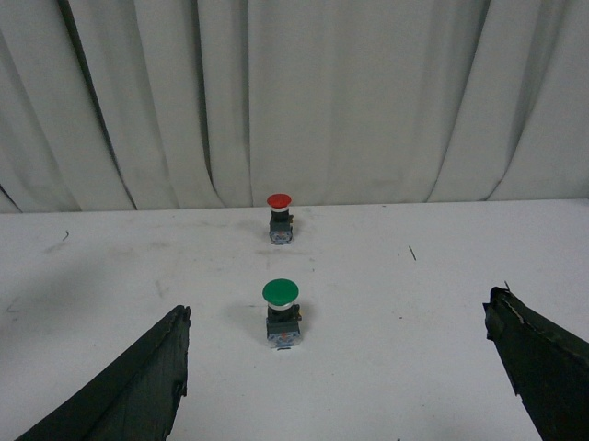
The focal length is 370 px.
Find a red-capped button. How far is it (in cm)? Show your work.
Position in the image: (277, 201)
Edge pixels: (267, 201), (291, 201)
Size in the image = 291 - 267 = 24 px
True size ≈ 3.7 cm
Distance from the camera = focal length × true size / size in the image = 370 × 3.7 / 24 = 57.0 cm
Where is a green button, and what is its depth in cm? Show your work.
Position in the image: (281, 291)
Edge pixels: (262, 292), (297, 292)
Size in the image = 297 - 262 = 35 px
True size ≈ 3.6 cm
Distance from the camera = focal length × true size / size in the image = 370 × 3.6 / 35 = 38.1 cm
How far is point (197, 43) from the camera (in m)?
0.54
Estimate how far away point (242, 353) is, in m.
0.41
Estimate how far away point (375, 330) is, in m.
0.43
